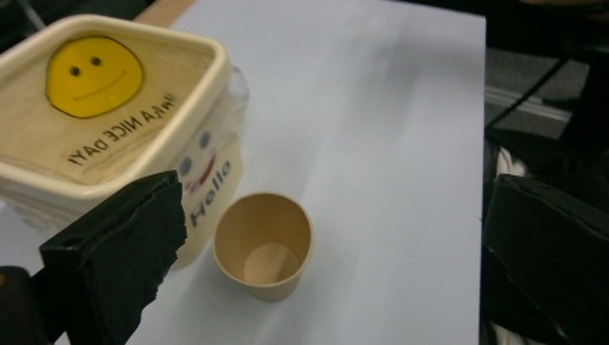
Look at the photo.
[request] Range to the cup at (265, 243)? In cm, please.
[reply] Looks like 29.9 centimeters.
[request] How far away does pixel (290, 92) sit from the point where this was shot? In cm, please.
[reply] Its depth is about 42.6 centimeters.
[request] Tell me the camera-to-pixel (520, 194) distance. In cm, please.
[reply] 7.7 centimeters.
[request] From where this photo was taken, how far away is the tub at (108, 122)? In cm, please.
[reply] About 31.4 centimeters from the camera.
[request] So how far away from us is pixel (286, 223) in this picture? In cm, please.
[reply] It's 26.7 centimeters away.
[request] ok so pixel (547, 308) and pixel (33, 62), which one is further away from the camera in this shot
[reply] Pixel (33, 62) is more distant.
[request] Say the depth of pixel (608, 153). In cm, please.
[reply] About 37.9 centimeters from the camera.
